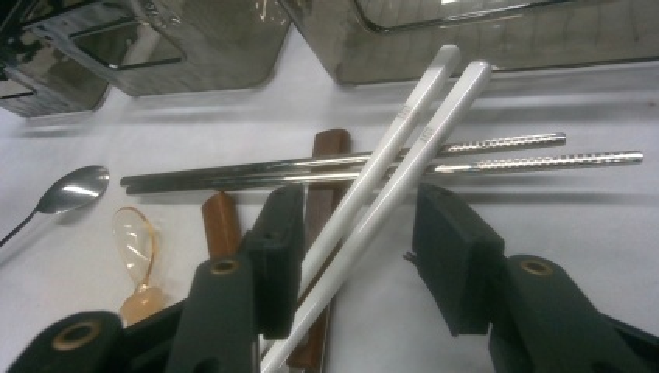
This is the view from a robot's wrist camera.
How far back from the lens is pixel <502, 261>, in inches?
3 in

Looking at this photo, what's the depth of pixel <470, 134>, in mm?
134 mm

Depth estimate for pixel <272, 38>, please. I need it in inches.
8 in

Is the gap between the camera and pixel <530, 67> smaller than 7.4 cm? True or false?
false

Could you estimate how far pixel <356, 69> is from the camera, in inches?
6 in

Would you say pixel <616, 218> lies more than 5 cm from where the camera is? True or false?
true

